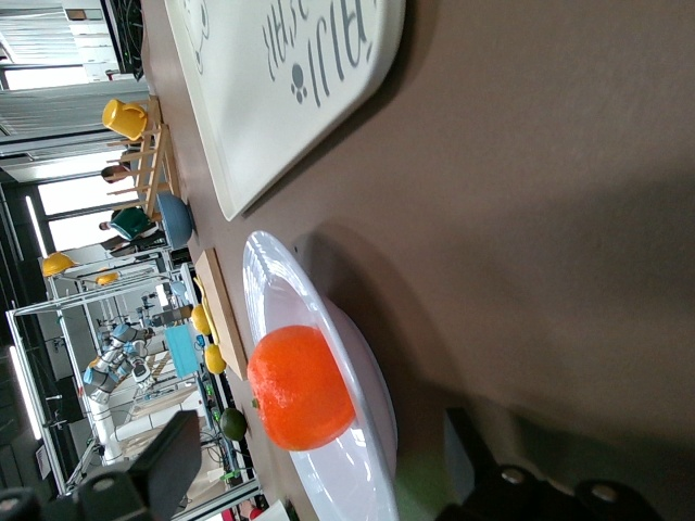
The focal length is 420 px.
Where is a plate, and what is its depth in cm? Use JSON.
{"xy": [345, 477], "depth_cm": 27.8}
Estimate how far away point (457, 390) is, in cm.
16.3
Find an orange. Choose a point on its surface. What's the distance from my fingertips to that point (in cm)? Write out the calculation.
Where the fingertips would meet: at (322, 415), depth ≈ 16.4 cm
Orange: at (298, 385), depth ≈ 21.2 cm
Forward = object depth - fingertip depth = 21.2 - 16.4 = 4.8 cm
Right of the fingertips ≈ -1.5 cm
Down from the fingertips ≈ 0.3 cm
Straight-line distance = √(forward² + right² + down²) = √(4.8² + (-1.5)² + 0.3²) = 5.0 cm
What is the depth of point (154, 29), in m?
0.704
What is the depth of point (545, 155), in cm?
10.3
